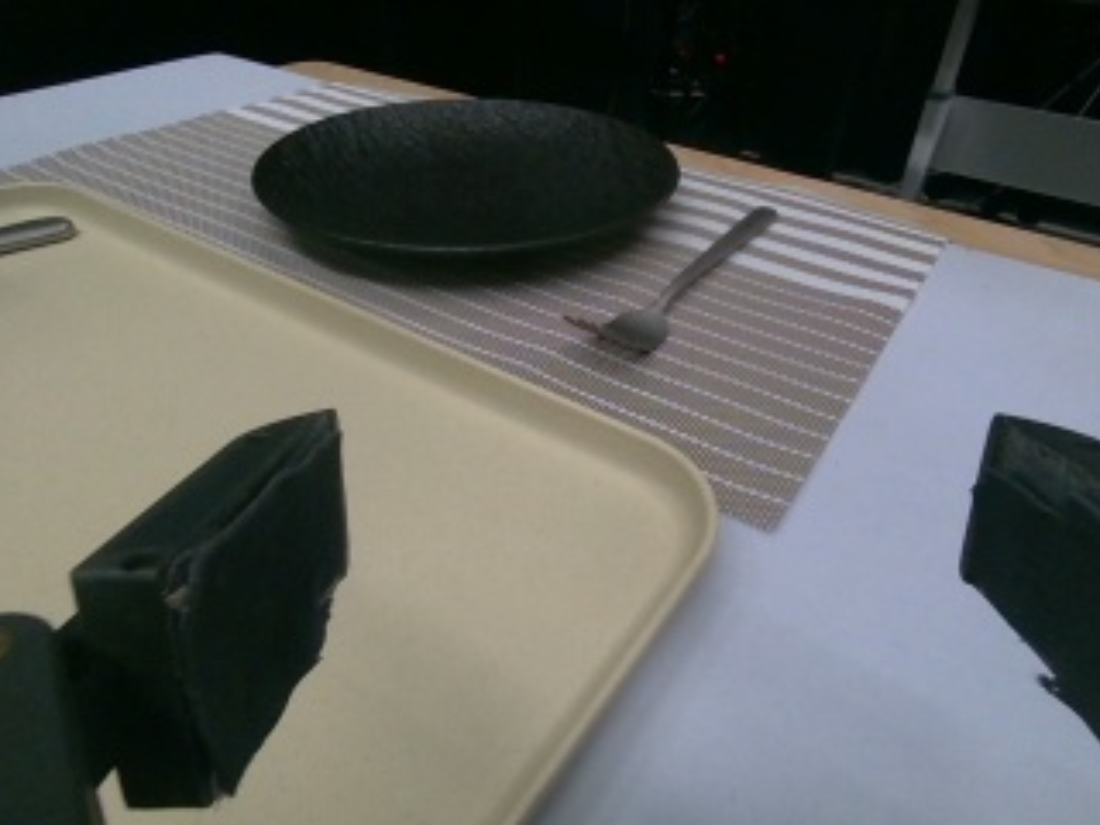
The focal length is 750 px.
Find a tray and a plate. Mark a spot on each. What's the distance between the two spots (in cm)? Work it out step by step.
Tray: at (67, 366), depth ≈ 25.9 cm
Plate: at (438, 177), depth ≈ 39.4 cm
Offset across the image ≈ 15.0 cm
Depth offset = 39.4 - 25.9 = 13.5 cm
Distance = √(offset across the image² + depth offset²) = √(15.0² + 13.5²) = 20.2 cm
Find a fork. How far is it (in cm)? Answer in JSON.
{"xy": [634, 331], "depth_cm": 29.1}
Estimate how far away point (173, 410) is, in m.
0.242
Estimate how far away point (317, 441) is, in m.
0.083
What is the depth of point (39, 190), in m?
0.353
